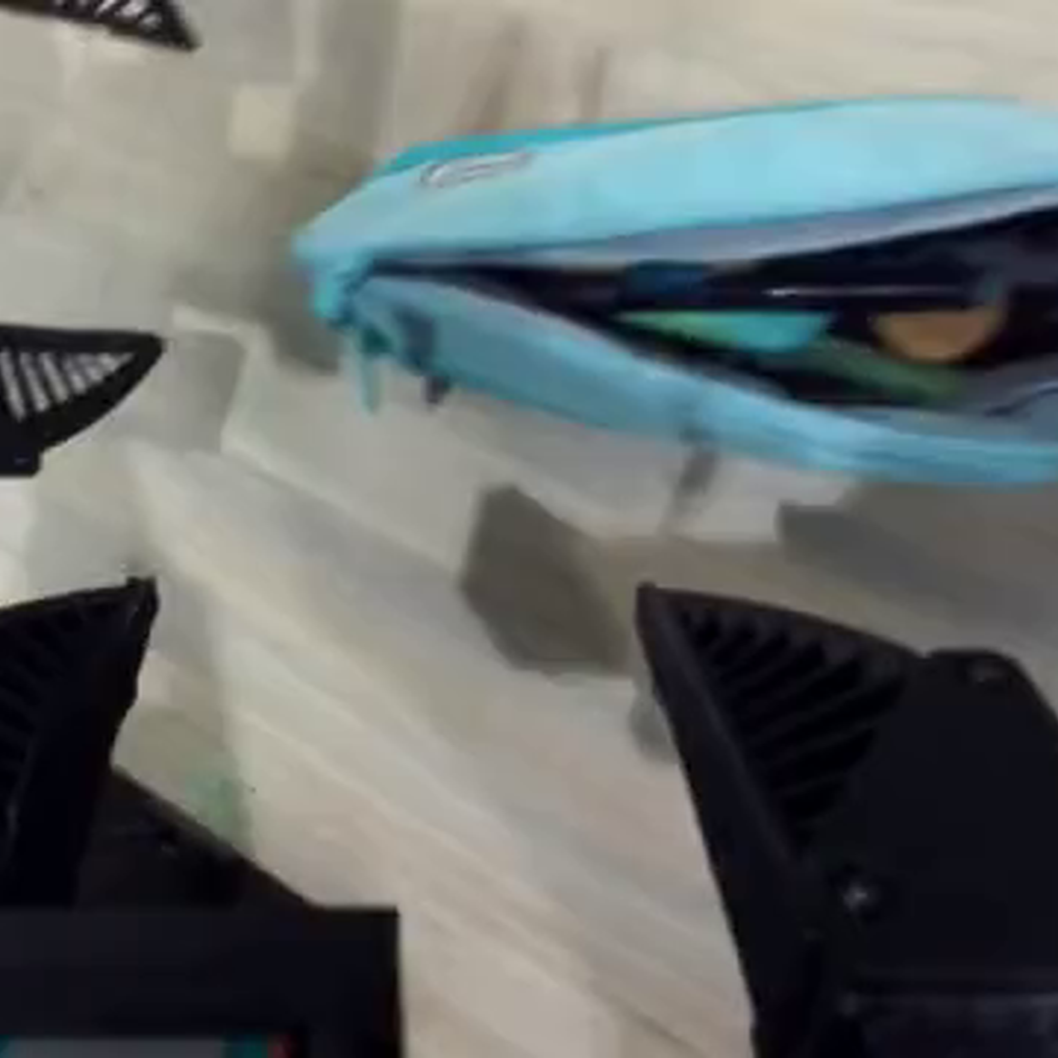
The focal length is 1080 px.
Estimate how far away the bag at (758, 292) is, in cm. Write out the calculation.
Real span ≈ 8.3 cm
Edge pixels: (748, 449), (770, 109)
Apparent span = √((770 - 748)² + (449 - 109)²) = 341 px
Distance from the camera = focal length × real span / apparent span = 1080 × 8.3 / 341 = 26.3 cm
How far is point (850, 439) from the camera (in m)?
0.240
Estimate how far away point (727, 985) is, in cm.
35.8
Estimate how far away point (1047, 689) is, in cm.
30.8
